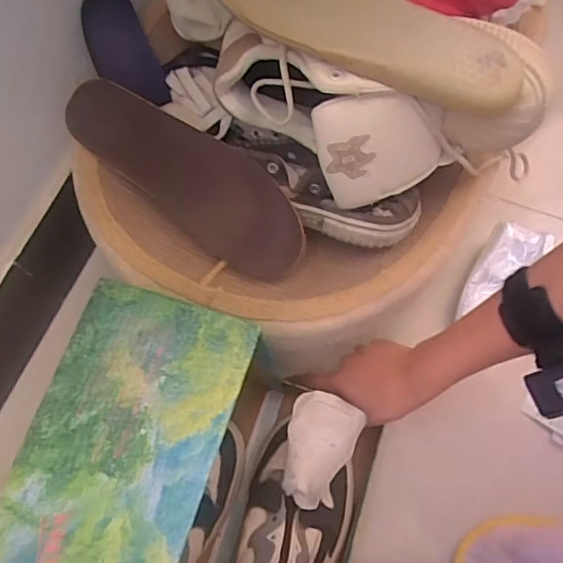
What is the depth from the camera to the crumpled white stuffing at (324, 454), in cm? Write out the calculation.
Opposite edges: (340, 397), (297, 505)
Real size across the line of sight ≈ 9.6 cm
Size in pixels = sqrt((340 - 297)^2 + (505 - 397)^2) = 116 px
Focal length ≈ 560 px
Distance = focal length * real size / size in pixels = 560 * 9.6 / 116 = 46.3 cm
